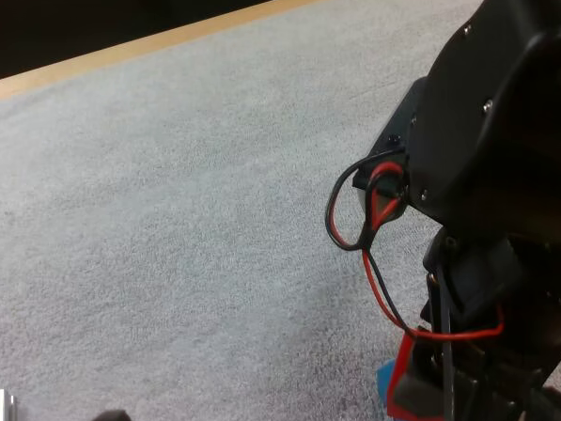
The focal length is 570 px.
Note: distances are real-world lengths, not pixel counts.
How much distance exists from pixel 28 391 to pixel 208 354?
12.8cm

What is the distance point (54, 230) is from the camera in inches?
19.02

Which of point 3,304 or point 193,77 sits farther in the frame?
point 193,77

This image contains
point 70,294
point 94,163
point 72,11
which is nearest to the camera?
point 70,294

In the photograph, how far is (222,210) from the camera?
47.1cm

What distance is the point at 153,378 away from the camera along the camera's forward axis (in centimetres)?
39.6

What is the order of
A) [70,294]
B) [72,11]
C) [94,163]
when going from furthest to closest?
[72,11], [94,163], [70,294]

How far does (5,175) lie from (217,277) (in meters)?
0.236

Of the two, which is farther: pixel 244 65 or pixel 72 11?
pixel 72 11

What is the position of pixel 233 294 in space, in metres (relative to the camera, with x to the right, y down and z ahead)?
(-0.035, 0.063, 0.425)

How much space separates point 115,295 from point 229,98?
21.5 centimetres

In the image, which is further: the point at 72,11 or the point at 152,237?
the point at 72,11

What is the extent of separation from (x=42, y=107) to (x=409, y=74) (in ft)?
1.161

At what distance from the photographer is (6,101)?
0.586 metres

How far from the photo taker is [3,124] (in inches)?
22.30

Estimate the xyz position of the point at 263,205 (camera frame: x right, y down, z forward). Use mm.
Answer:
(-14, -4, 468)

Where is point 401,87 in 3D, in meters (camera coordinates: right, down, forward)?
(0.110, -0.111, 0.522)

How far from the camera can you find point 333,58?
1.827 ft

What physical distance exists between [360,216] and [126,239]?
0.621ft

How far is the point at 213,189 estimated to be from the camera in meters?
0.485

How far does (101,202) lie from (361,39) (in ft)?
0.952

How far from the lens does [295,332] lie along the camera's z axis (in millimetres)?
401

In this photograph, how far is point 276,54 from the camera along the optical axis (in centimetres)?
57.2
